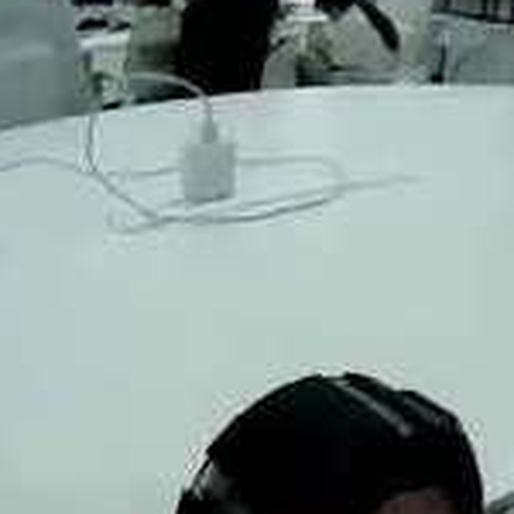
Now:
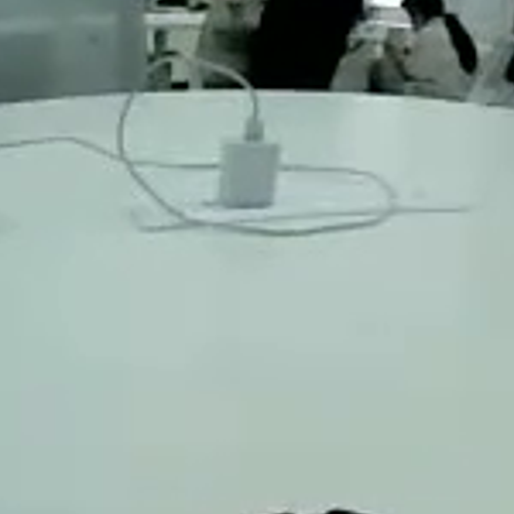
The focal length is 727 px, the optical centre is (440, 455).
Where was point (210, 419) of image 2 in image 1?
[216, 373]
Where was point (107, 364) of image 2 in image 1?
[117, 343]
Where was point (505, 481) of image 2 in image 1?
[475, 390]
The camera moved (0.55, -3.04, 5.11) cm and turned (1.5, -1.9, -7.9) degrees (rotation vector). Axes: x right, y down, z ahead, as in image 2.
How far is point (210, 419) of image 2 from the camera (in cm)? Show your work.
Match in image 1: (216, 373)
Lens distortion: too large to triangulate
Estimated depth ≈ 30.4 cm
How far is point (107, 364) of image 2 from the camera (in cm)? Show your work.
Match in image 1: (117, 343)
Lens distortion: too large to triangulate
Estimated depth ≈ 32.2 cm
